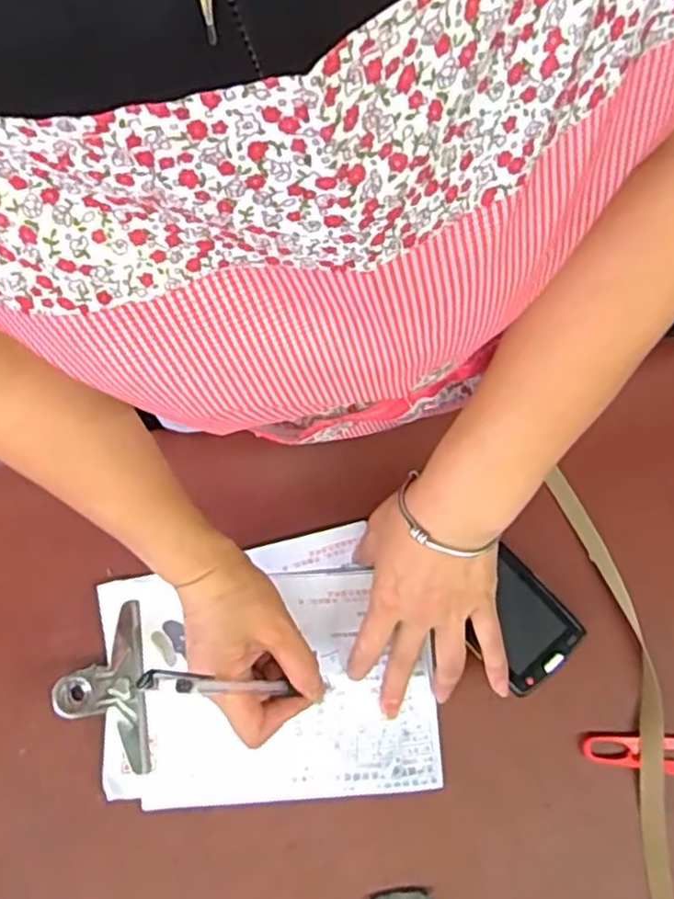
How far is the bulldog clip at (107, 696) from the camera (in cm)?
50.7
